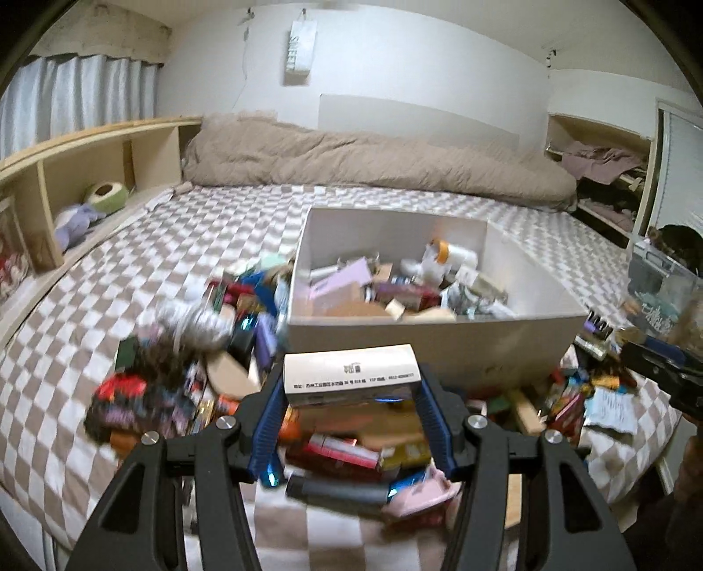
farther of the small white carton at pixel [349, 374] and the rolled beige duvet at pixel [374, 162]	rolled beige duvet
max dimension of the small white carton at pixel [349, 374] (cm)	5.4
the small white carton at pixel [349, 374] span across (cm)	2.1
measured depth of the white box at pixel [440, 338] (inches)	7.7
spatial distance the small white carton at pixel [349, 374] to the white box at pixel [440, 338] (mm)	114
